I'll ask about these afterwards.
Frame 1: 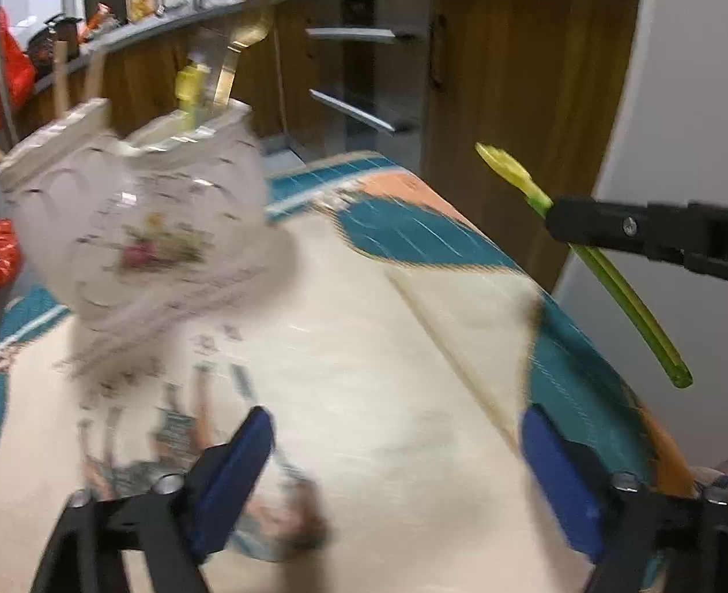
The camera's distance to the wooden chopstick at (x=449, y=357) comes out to 17 cm.
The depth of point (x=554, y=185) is 43 cm.
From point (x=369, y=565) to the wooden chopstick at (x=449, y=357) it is 10 cm.
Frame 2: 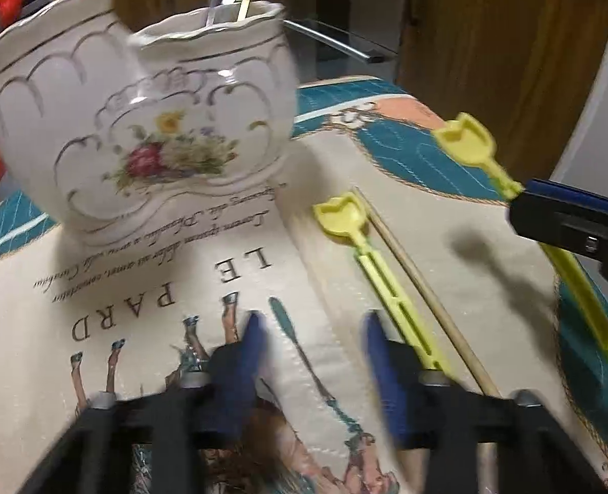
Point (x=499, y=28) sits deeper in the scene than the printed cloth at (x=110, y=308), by 19 cm.
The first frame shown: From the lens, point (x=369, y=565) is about 10 cm away.
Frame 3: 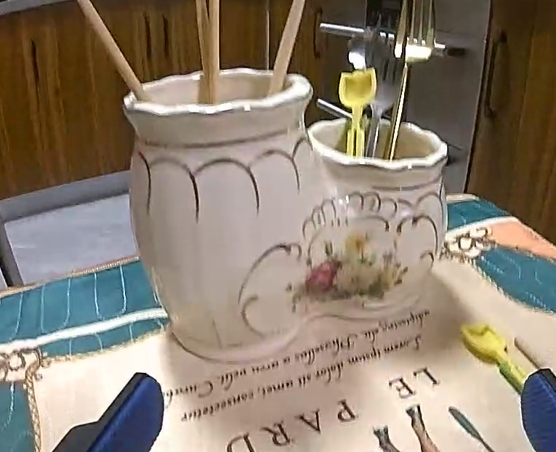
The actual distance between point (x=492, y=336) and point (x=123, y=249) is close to 122 cm.
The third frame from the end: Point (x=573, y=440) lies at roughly 13 cm from the camera.
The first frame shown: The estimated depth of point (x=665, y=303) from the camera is 24 cm.
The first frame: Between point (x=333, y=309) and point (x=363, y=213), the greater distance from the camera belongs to point (x=363, y=213).
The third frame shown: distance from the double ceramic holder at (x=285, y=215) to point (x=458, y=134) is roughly 67 cm
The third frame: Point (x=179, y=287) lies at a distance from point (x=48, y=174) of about 151 cm.
